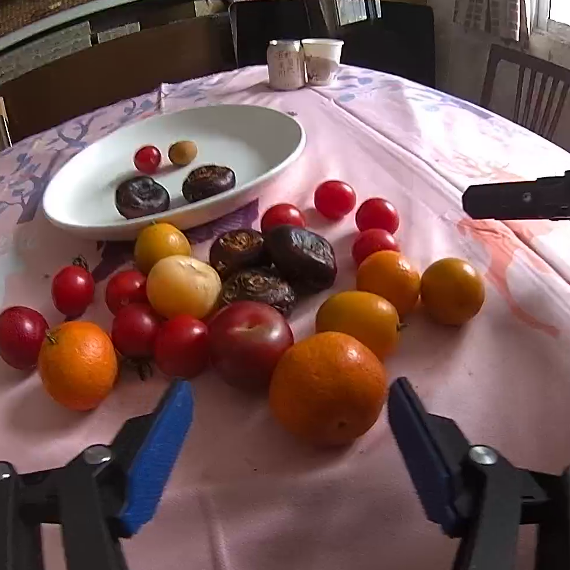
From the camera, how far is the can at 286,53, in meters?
Close to 0.513 meters.
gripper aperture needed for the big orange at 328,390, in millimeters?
Approximately 44 millimeters.
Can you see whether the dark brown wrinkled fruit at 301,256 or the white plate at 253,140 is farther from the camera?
The white plate, by depth.
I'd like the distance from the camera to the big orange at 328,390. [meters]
Depth: 0.123 meters.
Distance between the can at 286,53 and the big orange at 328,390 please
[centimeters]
Roughly 59.1 centimeters.
